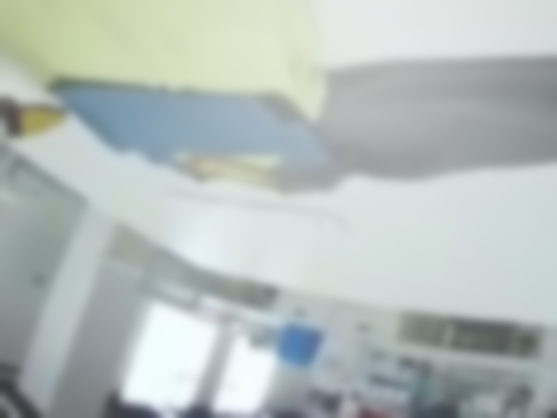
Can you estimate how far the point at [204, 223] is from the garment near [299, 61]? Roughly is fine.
It comes to 0.57 meters.

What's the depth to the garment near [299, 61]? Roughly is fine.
About 0.27 meters.

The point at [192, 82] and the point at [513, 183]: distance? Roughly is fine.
Around 0.28 meters.

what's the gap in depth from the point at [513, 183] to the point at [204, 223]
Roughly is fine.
It's 0.47 meters deeper.

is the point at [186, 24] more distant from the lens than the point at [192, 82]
no

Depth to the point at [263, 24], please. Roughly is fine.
0.25 meters.

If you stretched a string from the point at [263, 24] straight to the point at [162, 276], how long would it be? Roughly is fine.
I'd say 2.87 meters.

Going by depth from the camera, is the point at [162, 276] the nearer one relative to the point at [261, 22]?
no

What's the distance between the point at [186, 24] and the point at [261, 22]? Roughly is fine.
0.06 meters

